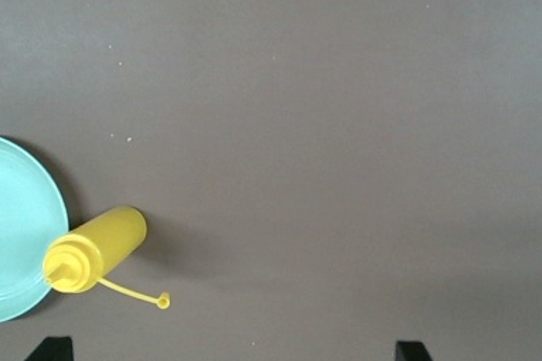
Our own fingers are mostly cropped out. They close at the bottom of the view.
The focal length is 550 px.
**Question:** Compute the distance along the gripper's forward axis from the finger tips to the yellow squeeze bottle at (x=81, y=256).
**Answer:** roughly 9.9 inches

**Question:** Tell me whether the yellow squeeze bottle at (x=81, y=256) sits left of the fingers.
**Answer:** yes

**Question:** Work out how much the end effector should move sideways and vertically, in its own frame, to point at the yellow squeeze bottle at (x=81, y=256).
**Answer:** 5.3 inches to the left and 1.9 inches down

